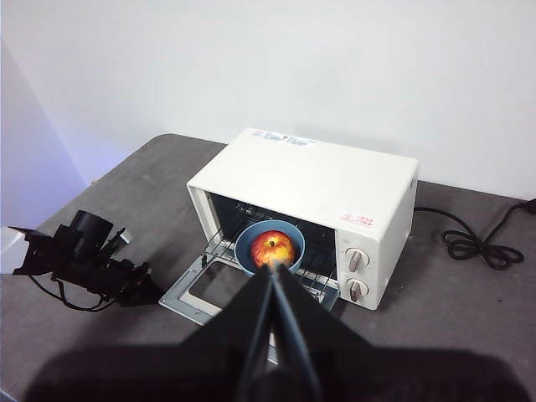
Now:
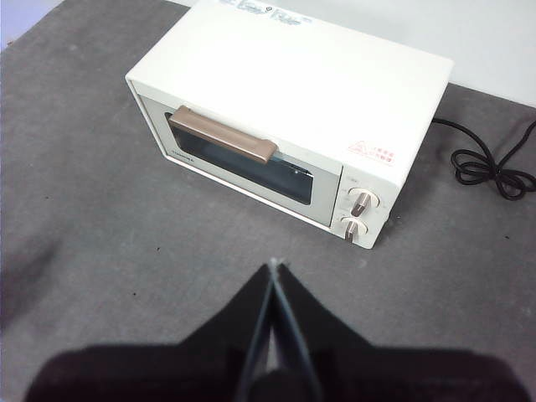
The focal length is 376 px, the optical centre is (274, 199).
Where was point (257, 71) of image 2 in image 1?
[276, 175]
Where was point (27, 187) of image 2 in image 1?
hidden
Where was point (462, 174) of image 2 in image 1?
[453, 250]
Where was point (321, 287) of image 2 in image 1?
hidden
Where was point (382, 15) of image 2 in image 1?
[374, 138]
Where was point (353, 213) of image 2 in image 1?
[350, 270]
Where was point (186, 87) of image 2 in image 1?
[227, 187]
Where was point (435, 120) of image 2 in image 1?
[423, 208]
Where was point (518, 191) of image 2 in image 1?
[504, 262]
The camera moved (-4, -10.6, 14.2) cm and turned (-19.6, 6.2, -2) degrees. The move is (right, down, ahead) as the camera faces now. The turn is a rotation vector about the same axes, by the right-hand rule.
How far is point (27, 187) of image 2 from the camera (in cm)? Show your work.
Same point in image 1: hidden, so can't triangulate
Depth by eye ≈ 63.3 cm
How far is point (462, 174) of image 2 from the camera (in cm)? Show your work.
Same point in image 1: (453, 250)
Lens distortion: small
Without the rotation = (453, 250) rotated by (19.6, -6.2, 2) degrees = (407, 126)
Parallax in x = 407 - 462 = -55 px
Pixels from centre = 407 - 274 = 133 px
Depth = (focal length * move right - pixels from centre * move ahead) / parallax = (376 * (-4) - 133 * 14.2) / (-55) = (-1504 - 1888.6) / (-55) = -3392.6 / (-55) = 61.7 cm
